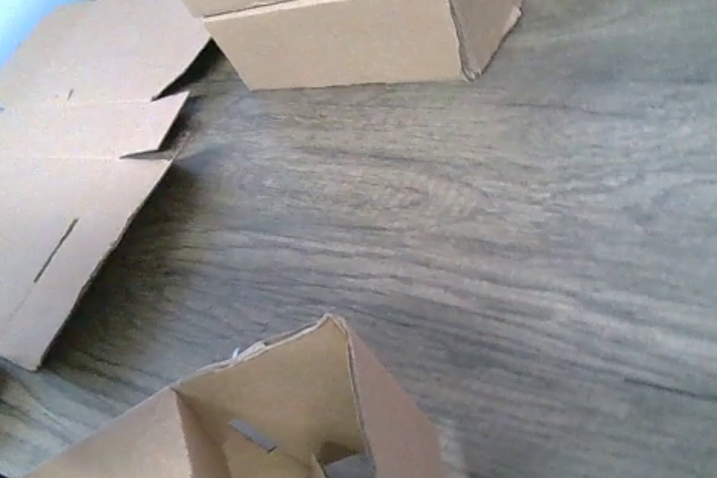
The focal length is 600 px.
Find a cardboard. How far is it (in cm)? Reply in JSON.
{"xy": [435, 28], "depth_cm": 32.5}
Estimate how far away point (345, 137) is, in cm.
37.1
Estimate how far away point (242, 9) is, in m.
0.379
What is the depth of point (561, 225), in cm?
27.1
